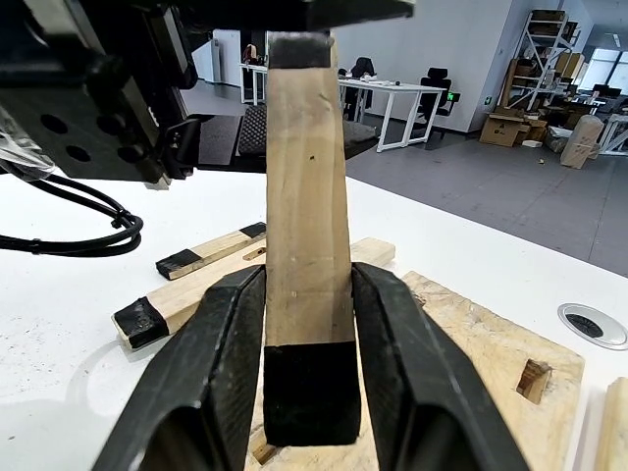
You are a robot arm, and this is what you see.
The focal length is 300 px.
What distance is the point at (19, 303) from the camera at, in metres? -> Approximately 0.248 metres.
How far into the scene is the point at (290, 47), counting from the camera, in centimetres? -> 11.3 centimetres or so.
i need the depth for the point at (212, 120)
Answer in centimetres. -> I'd estimate 13.6 centimetres.
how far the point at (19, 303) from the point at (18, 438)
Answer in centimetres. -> Estimated: 13.2 centimetres.
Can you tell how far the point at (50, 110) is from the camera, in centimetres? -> Looks like 8.1 centimetres.
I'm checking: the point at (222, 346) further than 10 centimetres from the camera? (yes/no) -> no
